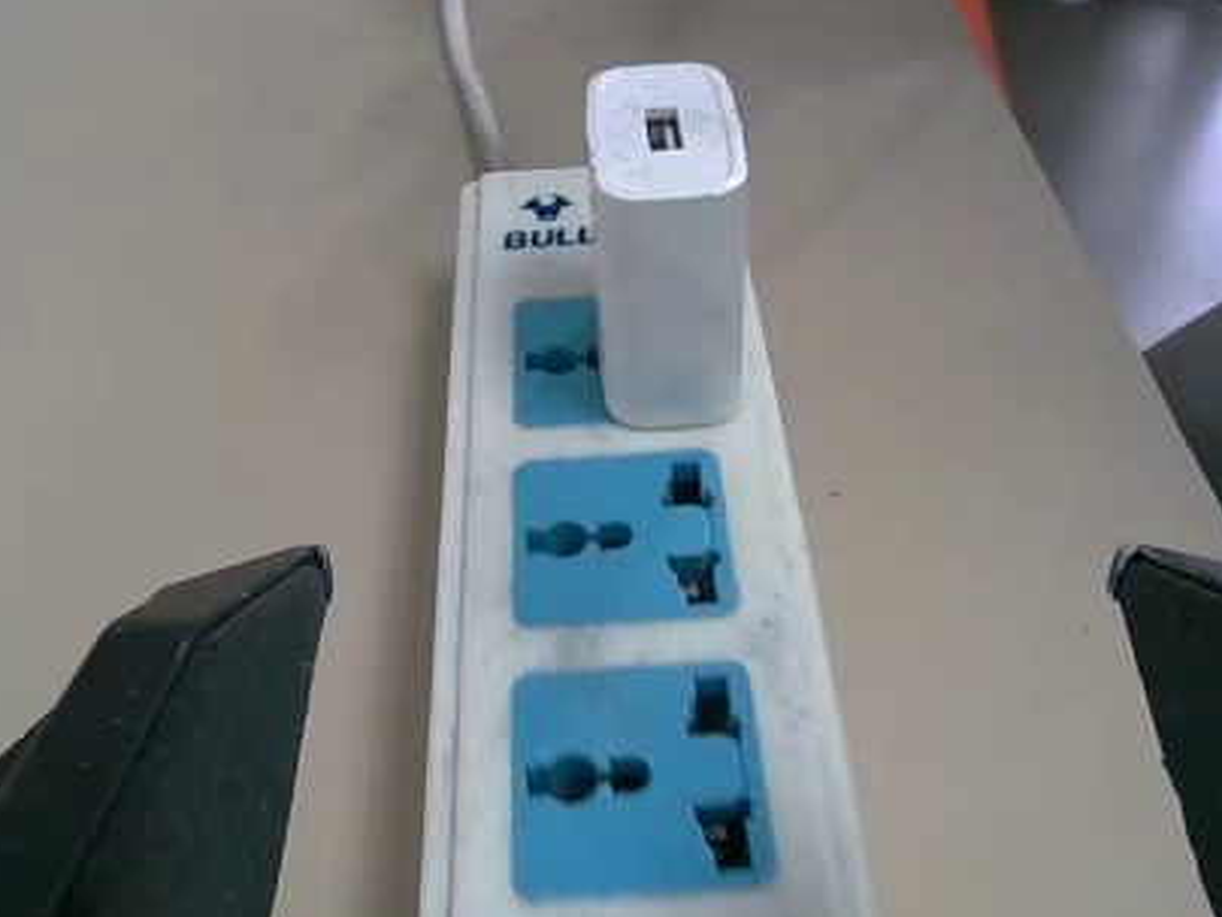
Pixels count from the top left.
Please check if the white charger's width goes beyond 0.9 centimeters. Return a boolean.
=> true
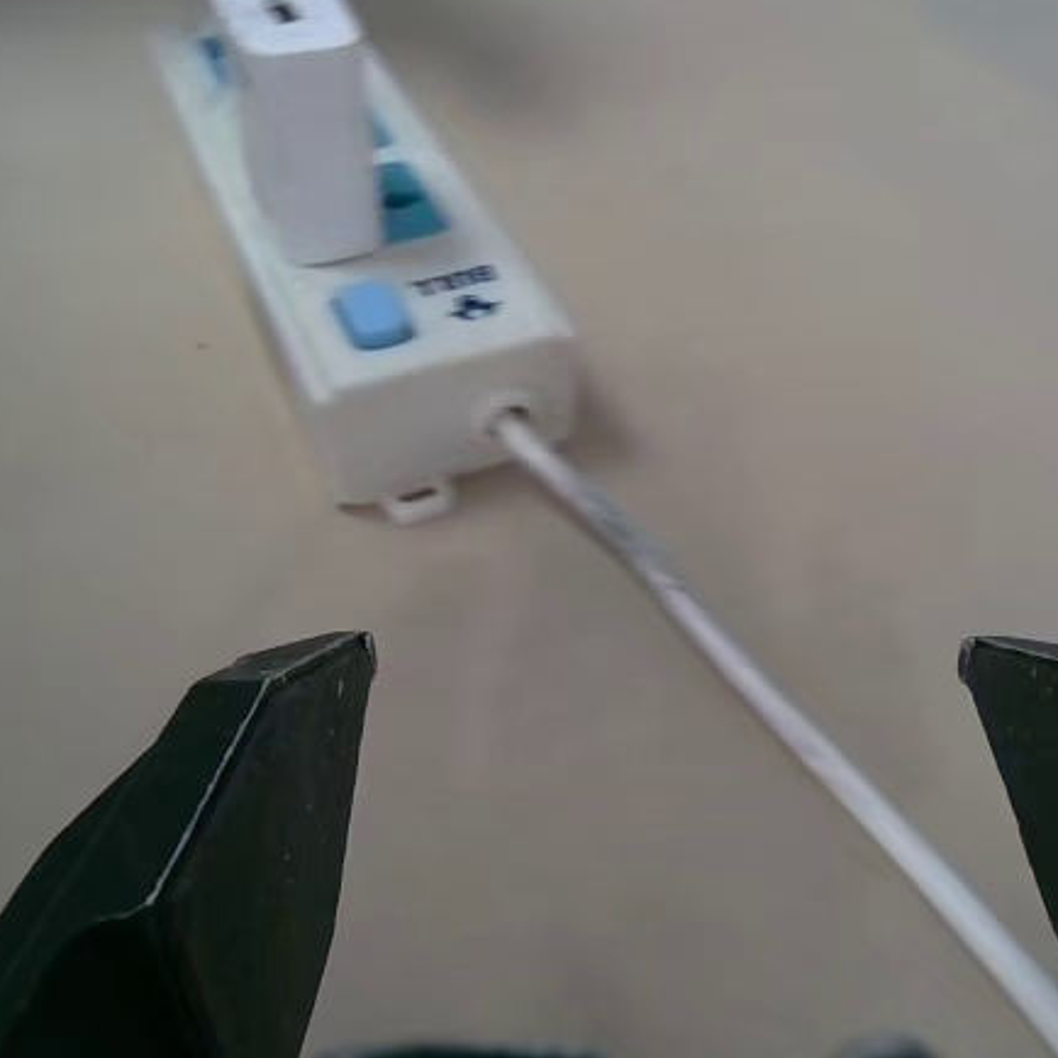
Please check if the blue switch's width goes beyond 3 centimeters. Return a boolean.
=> false
